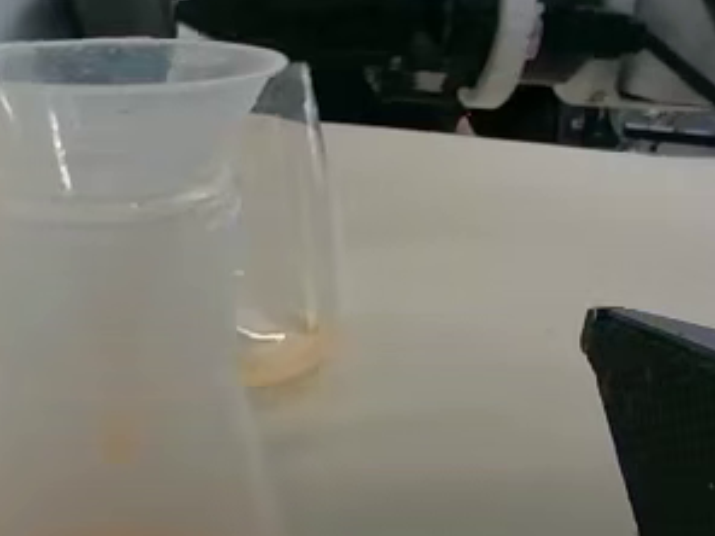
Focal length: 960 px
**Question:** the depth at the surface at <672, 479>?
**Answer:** ~8.8 cm.

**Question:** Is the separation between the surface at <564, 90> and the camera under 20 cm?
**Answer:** No.

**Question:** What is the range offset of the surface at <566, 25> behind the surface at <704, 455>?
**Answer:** ~24.0 cm.

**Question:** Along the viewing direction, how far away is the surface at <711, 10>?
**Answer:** ~30.8 cm.

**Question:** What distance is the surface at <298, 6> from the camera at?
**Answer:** ~28.7 cm.

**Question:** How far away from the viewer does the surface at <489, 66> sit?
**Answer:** ~30.9 cm.

